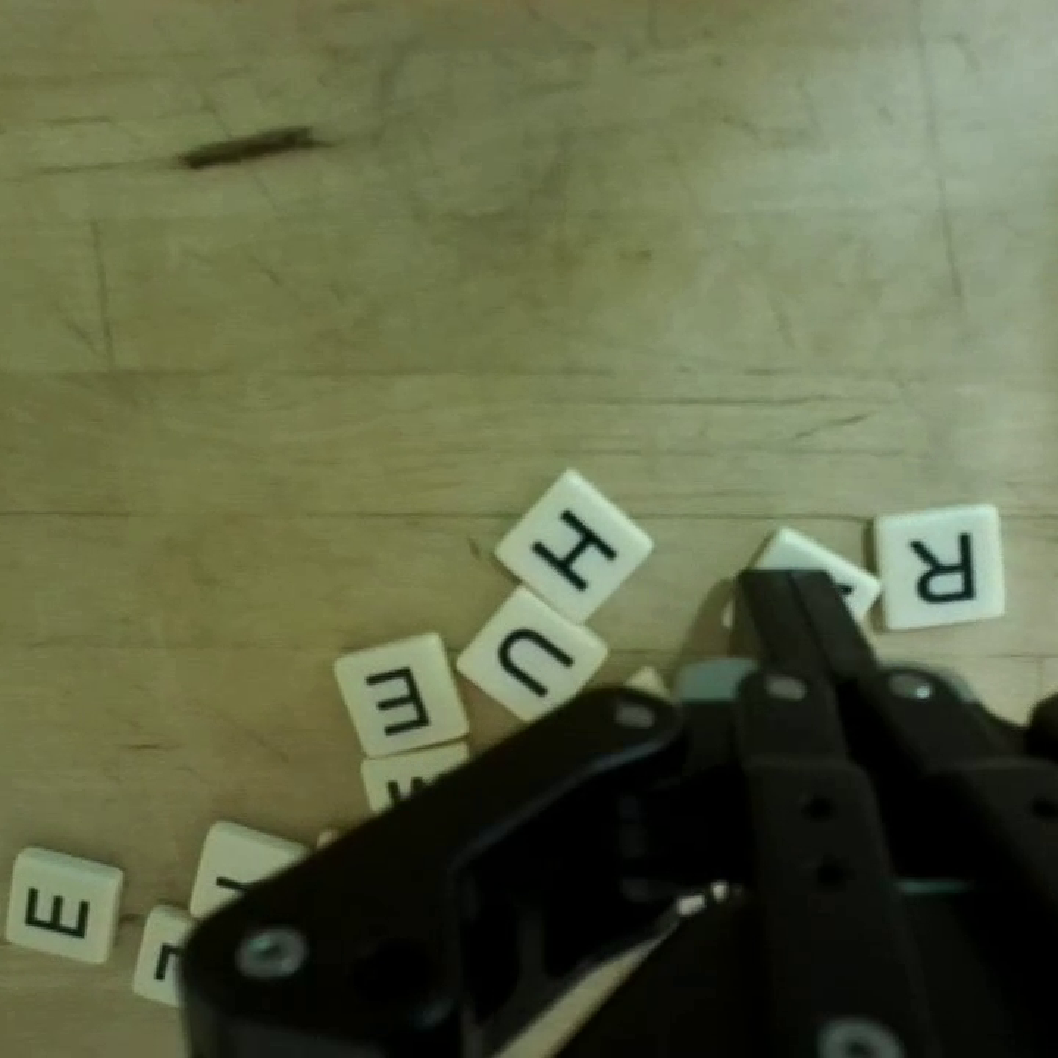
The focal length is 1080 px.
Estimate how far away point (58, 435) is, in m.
0.177
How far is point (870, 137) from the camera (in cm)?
15.7
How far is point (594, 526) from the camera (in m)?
0.171
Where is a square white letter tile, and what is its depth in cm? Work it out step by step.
Location: (804, 551)
Edges: (766, 545), (876, 600)
Span in pixels = sqrt((876 - 766)^2 + (600 - 545)^2) = 123 px
Actual span ≈ 2.0 cm
Distance = focal length * actual span / span in pixels = 1080 * 2.0 / 123 = 17.6 cm
